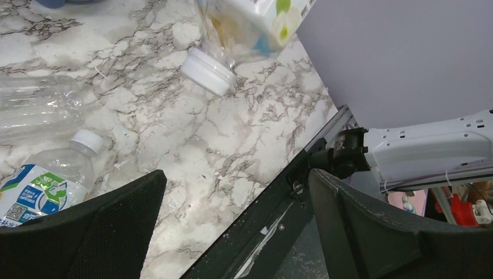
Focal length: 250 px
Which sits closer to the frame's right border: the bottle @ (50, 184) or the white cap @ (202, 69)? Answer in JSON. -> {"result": "the white cap"}
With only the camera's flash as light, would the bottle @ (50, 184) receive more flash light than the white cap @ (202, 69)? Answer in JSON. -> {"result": "no"}
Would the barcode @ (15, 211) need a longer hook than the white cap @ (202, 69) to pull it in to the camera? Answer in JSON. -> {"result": "yes"}
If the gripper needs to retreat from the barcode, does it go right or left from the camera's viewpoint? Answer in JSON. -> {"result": "right"}
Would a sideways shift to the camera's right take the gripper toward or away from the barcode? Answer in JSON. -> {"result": "away from"}
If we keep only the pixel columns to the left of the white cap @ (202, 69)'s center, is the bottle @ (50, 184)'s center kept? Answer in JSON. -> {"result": "yes"}
